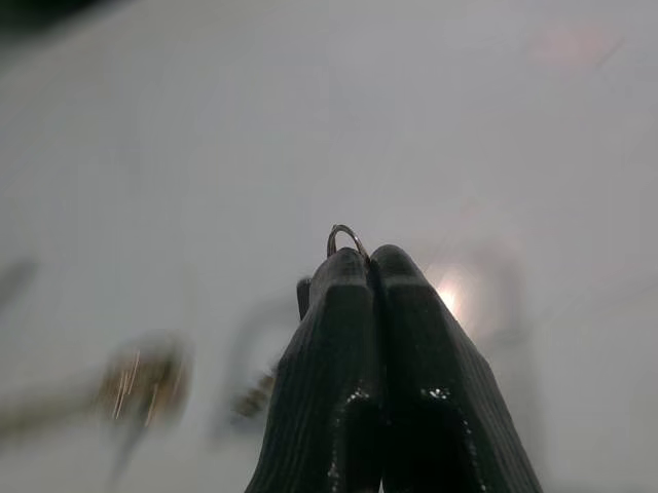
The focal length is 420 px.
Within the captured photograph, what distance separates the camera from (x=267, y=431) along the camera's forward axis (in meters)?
0.060

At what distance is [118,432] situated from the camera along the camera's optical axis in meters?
0.127

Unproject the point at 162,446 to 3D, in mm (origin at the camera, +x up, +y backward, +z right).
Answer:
(-60, -124, -48)

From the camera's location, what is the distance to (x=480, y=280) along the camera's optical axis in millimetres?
150

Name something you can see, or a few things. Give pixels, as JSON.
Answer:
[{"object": "thin metal ring", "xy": [348, 237]}]

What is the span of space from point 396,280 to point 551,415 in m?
0.075

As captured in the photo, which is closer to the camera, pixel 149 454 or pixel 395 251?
pixel 395 251

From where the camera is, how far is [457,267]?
0.154m

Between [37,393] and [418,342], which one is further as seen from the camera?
[37,393]

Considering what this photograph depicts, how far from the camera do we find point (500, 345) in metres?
0.133

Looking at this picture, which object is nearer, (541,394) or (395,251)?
(395,251)

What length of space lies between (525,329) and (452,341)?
0.277 feet

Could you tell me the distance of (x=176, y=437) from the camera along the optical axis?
0.410ft

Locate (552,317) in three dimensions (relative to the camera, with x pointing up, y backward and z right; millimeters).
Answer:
(-25, -138, 74)

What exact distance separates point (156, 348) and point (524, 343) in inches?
4.62

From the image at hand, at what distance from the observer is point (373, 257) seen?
101 mm

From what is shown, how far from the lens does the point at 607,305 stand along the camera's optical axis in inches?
5.51

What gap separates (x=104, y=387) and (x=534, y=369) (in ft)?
0.425
